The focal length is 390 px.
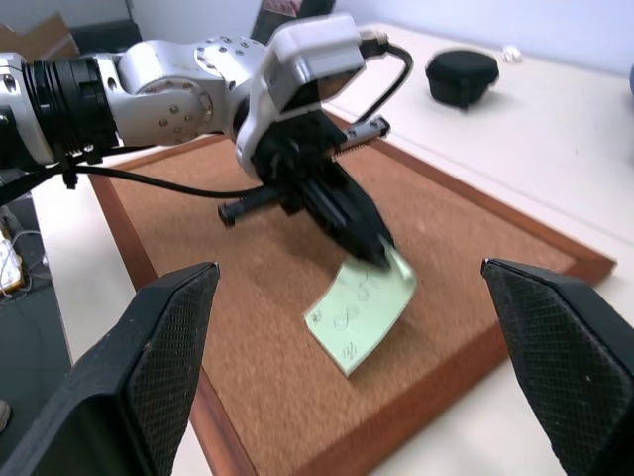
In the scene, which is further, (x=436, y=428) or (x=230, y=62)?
(x=230, y=62)

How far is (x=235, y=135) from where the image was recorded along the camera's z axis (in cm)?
27.3

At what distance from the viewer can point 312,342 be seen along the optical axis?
23.6cm

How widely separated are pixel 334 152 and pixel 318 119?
22 mm

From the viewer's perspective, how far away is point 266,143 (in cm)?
22.9

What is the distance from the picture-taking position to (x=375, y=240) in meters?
0.216

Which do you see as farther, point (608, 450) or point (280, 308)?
point (280, 308)

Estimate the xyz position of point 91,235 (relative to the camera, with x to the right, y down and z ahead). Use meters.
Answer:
(-0.194, -0.003, 0.340)

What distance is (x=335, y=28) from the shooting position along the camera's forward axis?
188 millimetres

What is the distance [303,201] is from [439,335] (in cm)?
11.6

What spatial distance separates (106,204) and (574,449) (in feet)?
1.280

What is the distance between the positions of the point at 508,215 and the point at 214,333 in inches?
9.80

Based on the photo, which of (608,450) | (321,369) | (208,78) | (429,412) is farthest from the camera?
(208,78)

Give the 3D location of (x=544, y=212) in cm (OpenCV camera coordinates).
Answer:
(21.1, -2.3, 34.8)

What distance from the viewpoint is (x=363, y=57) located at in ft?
0.698

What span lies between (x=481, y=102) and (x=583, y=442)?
0.562 m

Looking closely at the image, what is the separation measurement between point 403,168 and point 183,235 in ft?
0.722

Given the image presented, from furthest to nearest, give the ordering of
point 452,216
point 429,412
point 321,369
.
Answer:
point 452,216
point 321,369
point 429,412

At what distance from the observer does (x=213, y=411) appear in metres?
0.206

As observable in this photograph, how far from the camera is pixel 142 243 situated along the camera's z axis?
318 mm

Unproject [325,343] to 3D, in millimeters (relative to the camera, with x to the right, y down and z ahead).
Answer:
(9, 63, 232)

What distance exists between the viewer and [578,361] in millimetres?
66

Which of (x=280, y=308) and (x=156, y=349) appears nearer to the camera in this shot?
(x=156, y=349)
